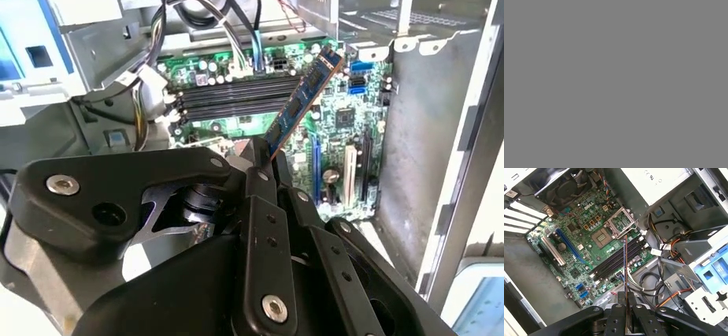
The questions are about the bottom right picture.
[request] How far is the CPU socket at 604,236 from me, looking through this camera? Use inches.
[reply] Around 13.8 inches.
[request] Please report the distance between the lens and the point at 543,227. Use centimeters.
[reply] It's 35.7 centimeters away.
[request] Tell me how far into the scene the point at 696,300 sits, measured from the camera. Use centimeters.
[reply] Close to 20.9 centimeters.
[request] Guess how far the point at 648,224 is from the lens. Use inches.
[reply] The camera is 13.4 inches from the point at 648,224.
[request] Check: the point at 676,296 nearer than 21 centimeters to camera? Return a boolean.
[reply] False
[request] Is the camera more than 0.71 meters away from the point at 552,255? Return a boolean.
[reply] False
